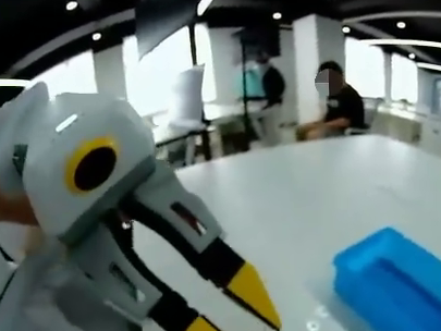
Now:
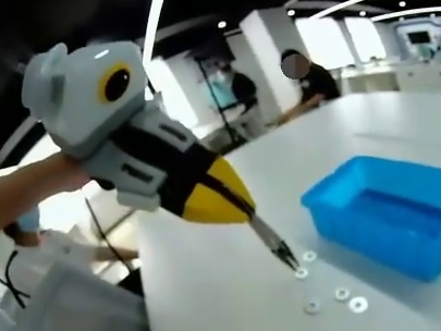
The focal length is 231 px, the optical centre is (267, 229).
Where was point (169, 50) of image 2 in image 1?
[217, 20]
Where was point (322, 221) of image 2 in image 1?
[342, 282]
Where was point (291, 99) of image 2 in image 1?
[313, 109]
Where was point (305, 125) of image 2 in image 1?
[326, 152]
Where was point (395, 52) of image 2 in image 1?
[427, 103]
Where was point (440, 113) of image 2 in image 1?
out of view
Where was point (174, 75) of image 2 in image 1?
[211, 47]
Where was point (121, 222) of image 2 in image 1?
hidden
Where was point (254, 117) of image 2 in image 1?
[273, 114]
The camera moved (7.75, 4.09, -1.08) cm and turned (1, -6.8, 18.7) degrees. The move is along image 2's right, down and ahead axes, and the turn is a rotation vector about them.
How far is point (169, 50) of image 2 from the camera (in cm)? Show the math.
In image 1: (217, 20)
Lens distortion: too large to triangulate
Depth ≈ 262.4 cm
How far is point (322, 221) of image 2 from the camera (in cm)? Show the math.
In image 1: (342, 282)
Lens distortion: too large to triangulate
Depth ≈ 25.7 cm
